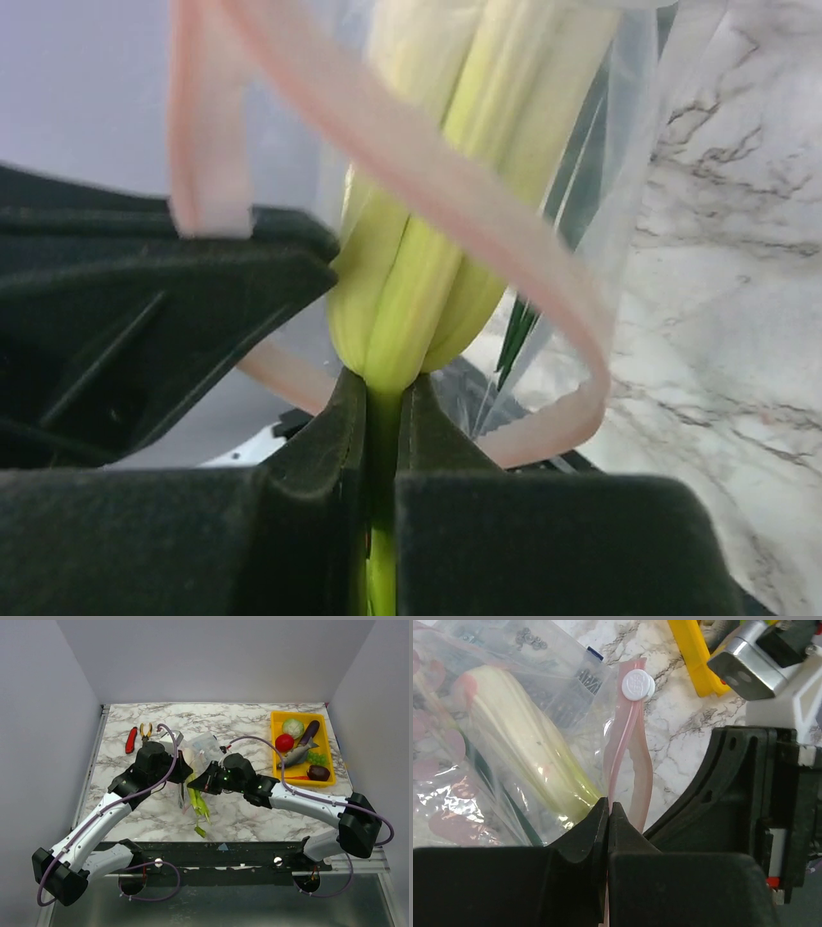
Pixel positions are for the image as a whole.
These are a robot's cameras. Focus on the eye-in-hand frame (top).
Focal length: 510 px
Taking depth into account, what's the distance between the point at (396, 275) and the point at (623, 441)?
About 10.0in

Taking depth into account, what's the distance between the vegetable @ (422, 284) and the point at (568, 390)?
About 10.2in

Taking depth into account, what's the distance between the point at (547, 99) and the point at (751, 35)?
About 6.9in

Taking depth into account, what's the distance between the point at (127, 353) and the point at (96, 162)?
About 19.1in

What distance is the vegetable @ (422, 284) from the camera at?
About 4.5in

